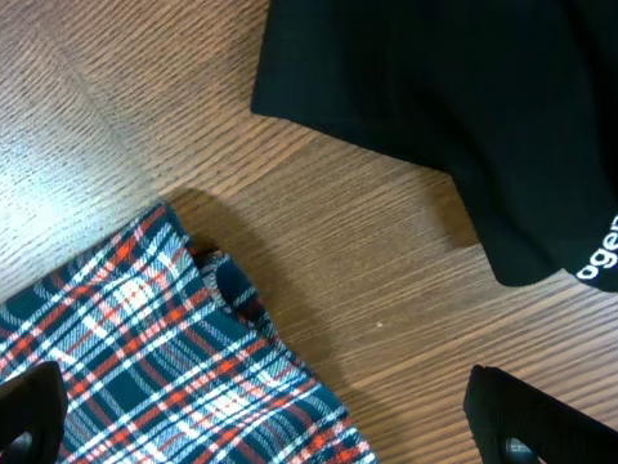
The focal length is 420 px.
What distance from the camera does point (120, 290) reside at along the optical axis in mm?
193

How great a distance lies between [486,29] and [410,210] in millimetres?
86

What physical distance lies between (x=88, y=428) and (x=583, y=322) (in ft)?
0.86

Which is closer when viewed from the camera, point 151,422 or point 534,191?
point 534,191

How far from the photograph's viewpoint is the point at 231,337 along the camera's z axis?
0.18 metres

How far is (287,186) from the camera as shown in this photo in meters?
0.18

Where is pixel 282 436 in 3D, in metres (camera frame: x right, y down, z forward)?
(-0.014, 0.109, 0.222)

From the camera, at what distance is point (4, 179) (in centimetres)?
18.3

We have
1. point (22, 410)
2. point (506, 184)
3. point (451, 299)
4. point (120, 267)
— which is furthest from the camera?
point (451, 299)

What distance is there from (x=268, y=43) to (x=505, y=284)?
0.429ft

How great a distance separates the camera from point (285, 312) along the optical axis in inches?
8.21

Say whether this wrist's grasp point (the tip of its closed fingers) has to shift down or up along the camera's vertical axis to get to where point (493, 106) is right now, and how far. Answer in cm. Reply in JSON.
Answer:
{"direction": "up", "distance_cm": 7.0}

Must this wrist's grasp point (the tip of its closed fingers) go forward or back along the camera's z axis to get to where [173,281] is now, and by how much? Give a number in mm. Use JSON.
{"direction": "forward", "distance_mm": 85}

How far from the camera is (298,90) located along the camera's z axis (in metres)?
0.15

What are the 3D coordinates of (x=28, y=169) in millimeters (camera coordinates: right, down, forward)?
(-129, -29, 181)

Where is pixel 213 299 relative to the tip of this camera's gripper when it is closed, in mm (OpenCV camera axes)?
(-32, -6, 77)

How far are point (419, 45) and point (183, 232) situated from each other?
0.12 meters

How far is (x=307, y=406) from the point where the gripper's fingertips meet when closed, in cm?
13.6

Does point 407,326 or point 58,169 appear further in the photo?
point 407,326

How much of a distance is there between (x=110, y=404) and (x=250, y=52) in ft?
0.63

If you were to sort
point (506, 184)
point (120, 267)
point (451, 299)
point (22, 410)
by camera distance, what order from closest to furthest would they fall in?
point (22, 410) → point (506, 184) → point (120, 267) → point (451, 299)

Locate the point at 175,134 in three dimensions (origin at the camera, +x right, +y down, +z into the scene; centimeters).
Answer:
(-5.7, -4.2, 17.5)

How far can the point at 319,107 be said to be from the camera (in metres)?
0.16

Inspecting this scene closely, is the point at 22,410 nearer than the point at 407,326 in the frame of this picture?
Yes

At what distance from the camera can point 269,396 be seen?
0.20 metres

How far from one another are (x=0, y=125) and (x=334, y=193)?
5.96 inches

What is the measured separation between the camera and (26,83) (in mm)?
167
